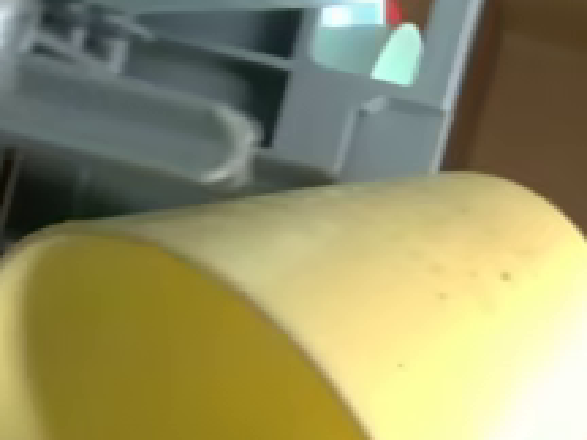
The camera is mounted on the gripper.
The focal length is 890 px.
Estimate the camera's range to the point at (525, 93). About 1073 mm
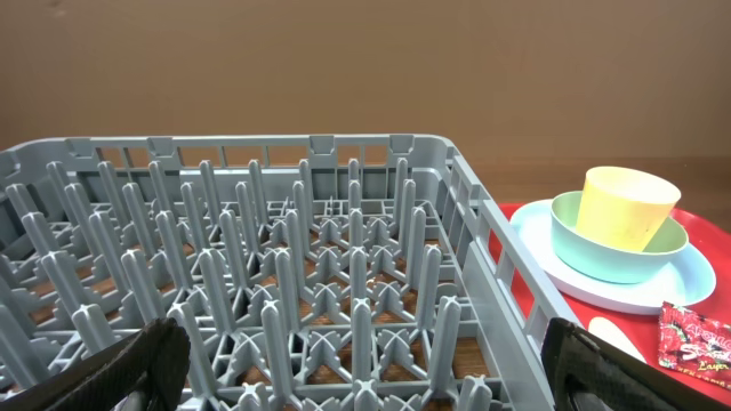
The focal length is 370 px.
Estimate the camera's range to the point at (711, 178). About 581 mm
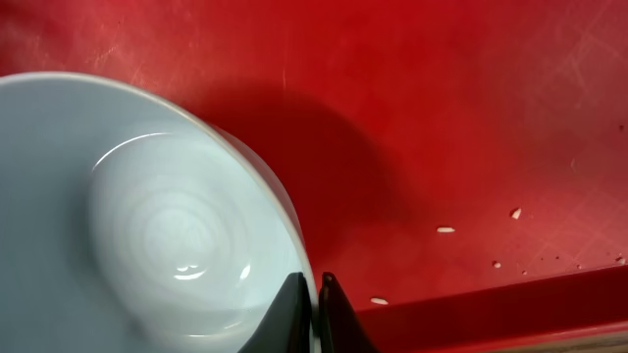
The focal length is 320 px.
Estimate the camera's range to the point at (59, 102). About 89 mm
